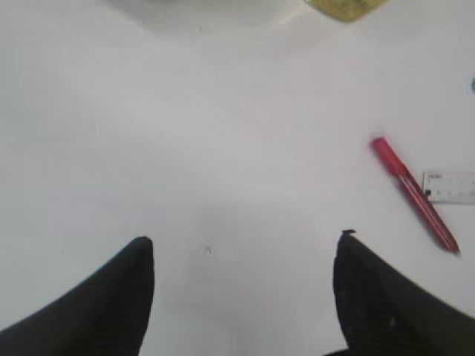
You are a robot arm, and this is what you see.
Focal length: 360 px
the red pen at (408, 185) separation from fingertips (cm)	24
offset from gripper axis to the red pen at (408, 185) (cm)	right 14, then down 6
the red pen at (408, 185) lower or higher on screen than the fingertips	higher
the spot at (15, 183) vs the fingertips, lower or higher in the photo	higher
